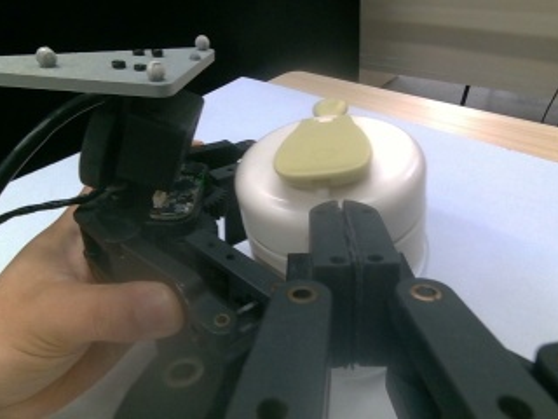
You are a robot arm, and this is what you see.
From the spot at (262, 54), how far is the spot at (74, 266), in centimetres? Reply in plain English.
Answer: Straight-line distance, the spot at (262, 54) to the spot at (74, 266): 89.3 centimeters.
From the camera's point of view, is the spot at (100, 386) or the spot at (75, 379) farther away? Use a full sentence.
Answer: From the camera's viewpoint, the farther of the spot at (75, 379) and the spot at (100, 386) is the spot at (100, 386).
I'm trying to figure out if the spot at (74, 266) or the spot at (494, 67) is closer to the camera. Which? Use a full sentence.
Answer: Of the spot at (74, 266) and the spot at (494, 67), the one in front from the camera's view is the spot at (74, 266).
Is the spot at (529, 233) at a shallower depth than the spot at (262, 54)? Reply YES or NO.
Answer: YES
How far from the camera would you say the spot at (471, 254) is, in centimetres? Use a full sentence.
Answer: The spot at (471, 254) lies at roughly 24.1 centimeters from the camera.
